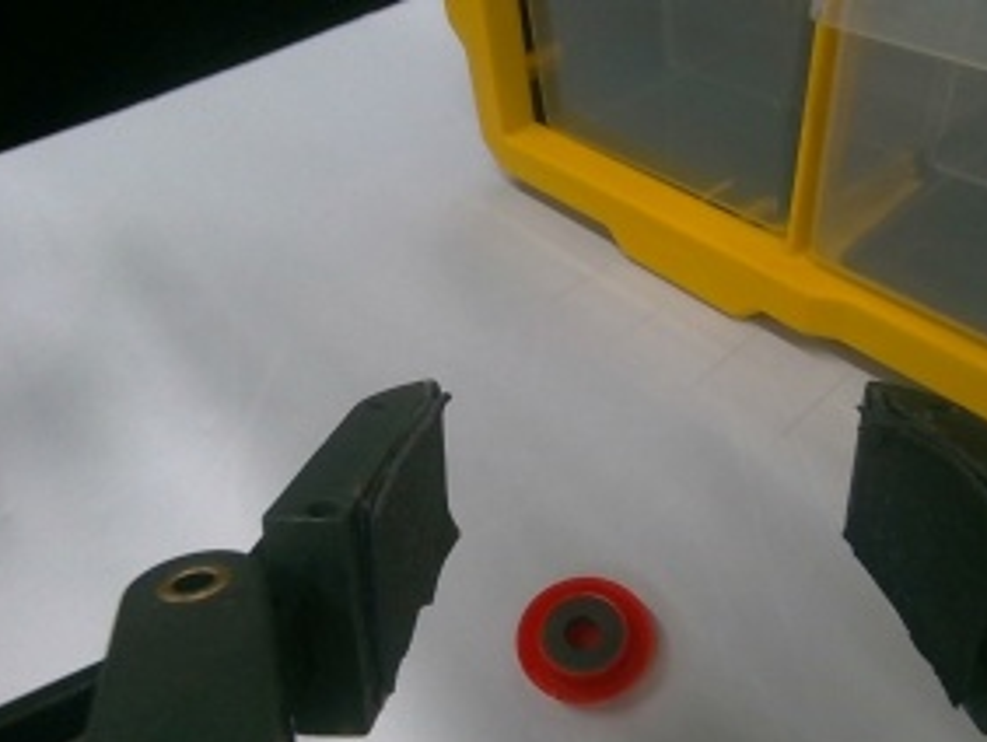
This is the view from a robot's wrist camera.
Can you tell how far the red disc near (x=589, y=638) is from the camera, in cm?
16.4 cm
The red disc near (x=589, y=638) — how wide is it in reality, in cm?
2.8 cm
